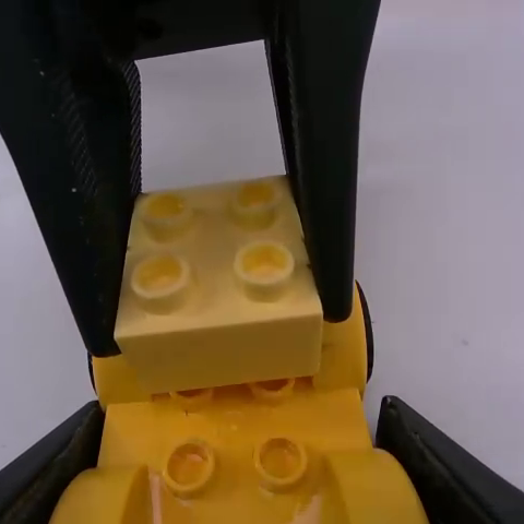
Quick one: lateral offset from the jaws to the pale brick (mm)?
Left 4 mm
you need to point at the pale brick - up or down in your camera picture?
Up
